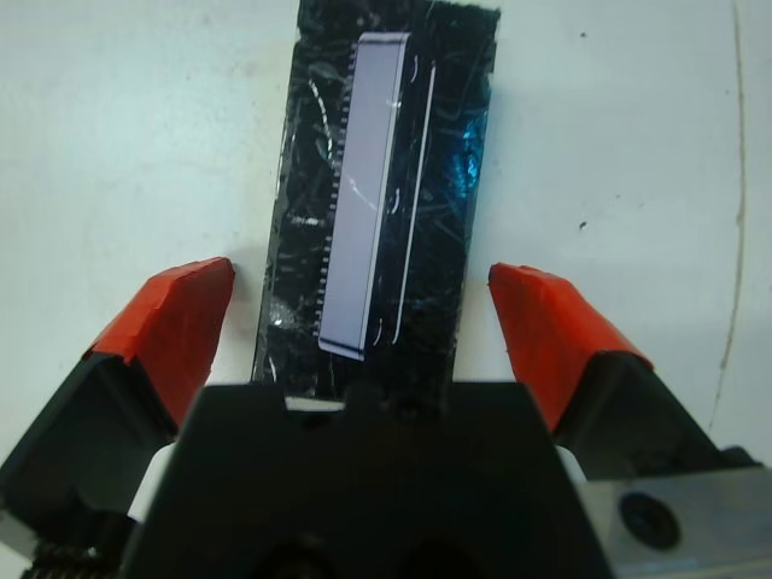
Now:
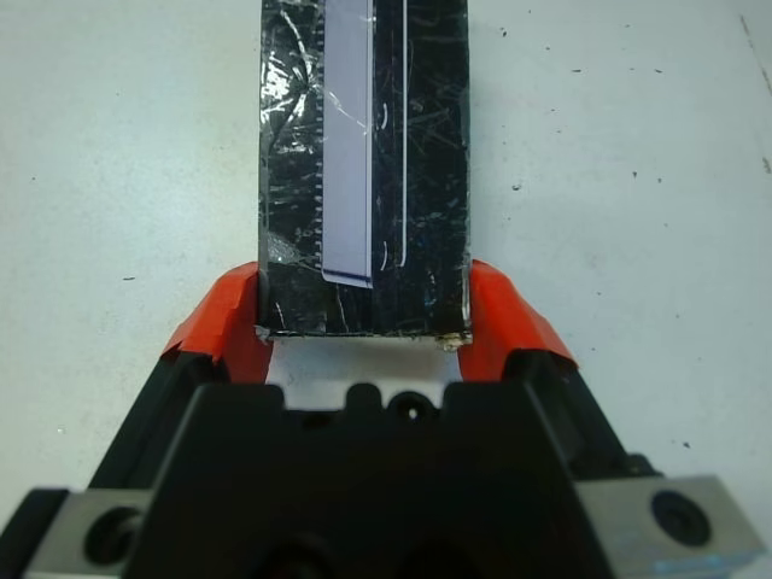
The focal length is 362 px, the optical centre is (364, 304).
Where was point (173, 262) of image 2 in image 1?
out of view
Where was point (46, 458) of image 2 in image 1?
out of view
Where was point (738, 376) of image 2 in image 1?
out of view
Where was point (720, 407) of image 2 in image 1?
out of view
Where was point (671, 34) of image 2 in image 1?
out of view
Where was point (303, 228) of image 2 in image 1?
moved
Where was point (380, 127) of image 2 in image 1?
moved
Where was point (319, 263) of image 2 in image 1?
moved
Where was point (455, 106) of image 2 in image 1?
moved
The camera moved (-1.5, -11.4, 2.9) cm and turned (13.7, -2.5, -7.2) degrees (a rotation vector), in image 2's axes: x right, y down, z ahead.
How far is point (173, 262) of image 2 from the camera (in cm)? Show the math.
In image 1: out of view, so can't triangulate
Depth ≈ 13.3 cm
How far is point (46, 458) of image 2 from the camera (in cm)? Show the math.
In image 1: out of view, so can't triangulate
Depth ≈ 12.1 cm
